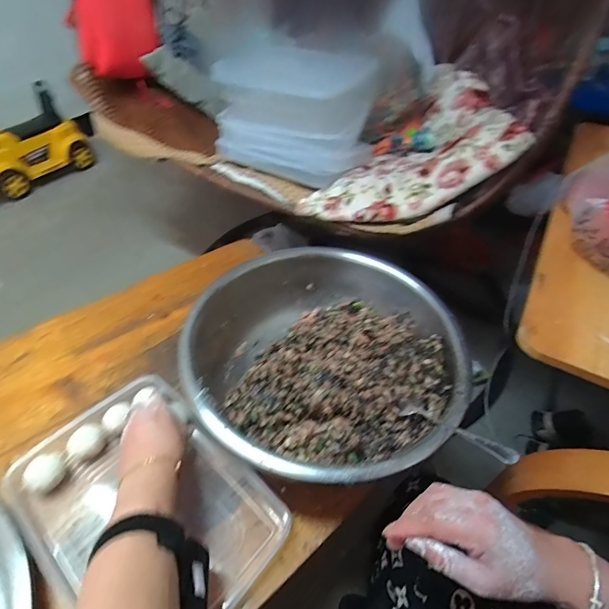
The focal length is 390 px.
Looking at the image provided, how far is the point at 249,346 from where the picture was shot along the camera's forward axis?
66.2cm

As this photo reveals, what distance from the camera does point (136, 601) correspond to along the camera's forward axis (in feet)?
0.84

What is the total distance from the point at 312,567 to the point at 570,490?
584 mm

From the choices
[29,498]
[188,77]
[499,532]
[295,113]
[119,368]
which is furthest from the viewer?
[188,77]

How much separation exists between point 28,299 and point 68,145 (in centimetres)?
93.1

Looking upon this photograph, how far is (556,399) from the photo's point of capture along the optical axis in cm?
111.4

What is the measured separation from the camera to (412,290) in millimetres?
636

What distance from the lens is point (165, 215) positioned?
167.0cm

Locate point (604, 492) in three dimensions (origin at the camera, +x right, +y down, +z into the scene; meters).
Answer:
(0.377, 0.237, 0.490)

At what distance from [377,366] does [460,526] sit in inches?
9.00

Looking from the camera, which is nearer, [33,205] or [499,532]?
[499,532]

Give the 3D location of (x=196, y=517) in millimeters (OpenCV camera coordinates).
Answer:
(-141, 278, 507)

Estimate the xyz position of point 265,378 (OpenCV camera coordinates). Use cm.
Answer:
(-5.7, 10.8, 56.9)

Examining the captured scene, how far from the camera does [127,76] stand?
117.6 centimetres

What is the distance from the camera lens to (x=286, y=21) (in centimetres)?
156.1

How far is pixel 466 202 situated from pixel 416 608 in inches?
26.16

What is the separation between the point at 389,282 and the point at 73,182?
1.94m

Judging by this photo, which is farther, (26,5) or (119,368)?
(26,5)

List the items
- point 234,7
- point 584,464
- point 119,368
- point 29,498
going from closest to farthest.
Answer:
point 29,498 < point 584,464 < point 119,368 < point 234,7

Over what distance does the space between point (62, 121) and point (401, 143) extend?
179.5 centimetres

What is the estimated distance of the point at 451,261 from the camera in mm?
1591

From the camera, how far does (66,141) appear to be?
6.404ft

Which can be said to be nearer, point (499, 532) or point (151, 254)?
point (499, 532)
